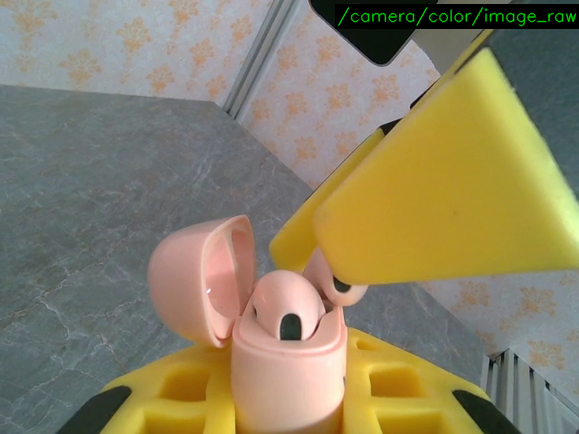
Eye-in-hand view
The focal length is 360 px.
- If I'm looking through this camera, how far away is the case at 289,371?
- 5.4 cm
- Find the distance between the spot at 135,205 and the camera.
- 41.1 cm
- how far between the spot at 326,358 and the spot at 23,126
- 49.4 cm
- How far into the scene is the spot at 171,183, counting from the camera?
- 47.9 cm
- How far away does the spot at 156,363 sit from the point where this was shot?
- 6.9 cm
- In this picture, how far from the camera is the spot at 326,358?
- 5.5 cm
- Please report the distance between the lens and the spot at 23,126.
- 41.4 cm
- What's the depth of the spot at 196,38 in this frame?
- 63.1 cm
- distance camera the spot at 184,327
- 6.0 cm
